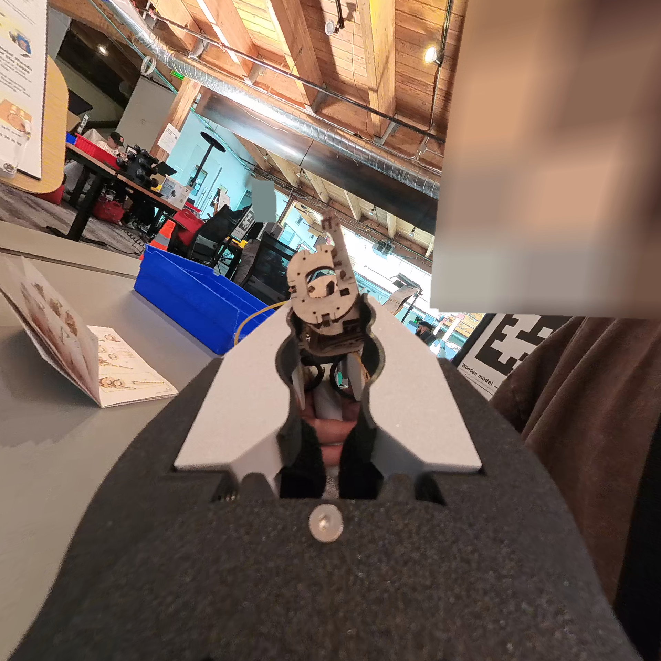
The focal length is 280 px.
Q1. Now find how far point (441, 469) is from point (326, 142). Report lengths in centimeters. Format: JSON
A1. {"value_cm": 485.9}

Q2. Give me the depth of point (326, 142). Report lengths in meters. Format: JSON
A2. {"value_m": 4.048}

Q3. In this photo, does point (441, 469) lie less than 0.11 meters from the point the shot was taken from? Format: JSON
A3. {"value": true}

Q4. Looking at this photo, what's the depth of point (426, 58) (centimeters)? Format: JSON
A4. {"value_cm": 267.8}

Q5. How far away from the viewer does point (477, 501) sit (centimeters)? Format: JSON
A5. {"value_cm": 5.7}

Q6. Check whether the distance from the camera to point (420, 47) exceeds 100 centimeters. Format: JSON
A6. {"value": true}

